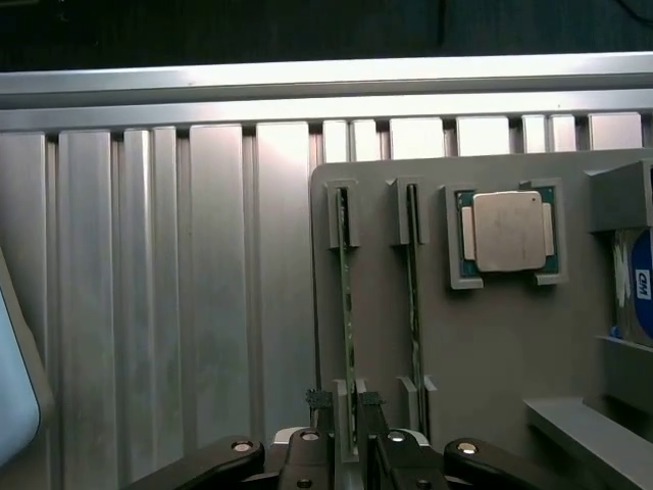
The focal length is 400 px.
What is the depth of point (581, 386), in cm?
22.8
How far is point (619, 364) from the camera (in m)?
0.215
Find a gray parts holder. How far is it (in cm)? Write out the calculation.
Location: (508, 342)
Endpoints: (317, 318), (613, 306)
Apparent span = sqrt((613 - 317)^2 + (318 - 306)^2) = 296 px
True span: about 17.0 cm
Distance from the camera = focal length * true span / apparent span = 400 * 17.0 / 296 = 23.0 cm
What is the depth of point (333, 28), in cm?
108.9
